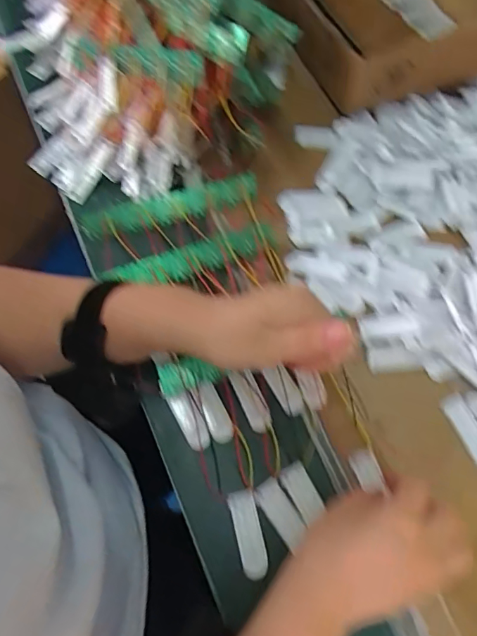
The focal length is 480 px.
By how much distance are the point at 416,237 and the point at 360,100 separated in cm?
17.6

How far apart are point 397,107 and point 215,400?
0.40m

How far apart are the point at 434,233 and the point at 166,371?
30.8cm

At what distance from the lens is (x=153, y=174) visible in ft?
1.62

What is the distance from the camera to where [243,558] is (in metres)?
0.38

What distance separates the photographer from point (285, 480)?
1.301 ft

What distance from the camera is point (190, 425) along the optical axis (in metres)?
0.41

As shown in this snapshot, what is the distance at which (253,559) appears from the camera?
1.228ft

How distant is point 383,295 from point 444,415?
0.12 metres

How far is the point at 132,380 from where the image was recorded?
0.41 m

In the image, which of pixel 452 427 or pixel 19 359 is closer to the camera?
pixel 19 359

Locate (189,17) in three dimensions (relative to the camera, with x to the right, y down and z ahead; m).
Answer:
(-0.044, -0.270, 0.432)

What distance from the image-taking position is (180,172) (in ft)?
1.56

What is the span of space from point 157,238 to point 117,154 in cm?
10.1

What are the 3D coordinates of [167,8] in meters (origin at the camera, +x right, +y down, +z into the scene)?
(-0.067, -0.291, 0.451)

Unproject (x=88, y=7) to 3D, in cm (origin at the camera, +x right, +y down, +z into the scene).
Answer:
(-17.2, -35.6, 54.9)

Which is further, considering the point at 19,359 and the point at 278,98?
the point at 278,98

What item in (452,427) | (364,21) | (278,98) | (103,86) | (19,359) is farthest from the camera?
(364,21)

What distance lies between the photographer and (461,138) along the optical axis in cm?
51.0

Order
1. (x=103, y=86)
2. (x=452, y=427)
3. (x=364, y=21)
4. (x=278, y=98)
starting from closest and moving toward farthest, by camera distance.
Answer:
1. (x=452, y=427)
2. (x=103, y=86)
3. (x=278, y=98)
4. (x=364, y=21)

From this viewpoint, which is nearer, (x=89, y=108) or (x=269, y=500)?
(x=269, y=500)

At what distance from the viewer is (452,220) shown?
49.9cm

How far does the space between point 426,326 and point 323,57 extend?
0.32 metres
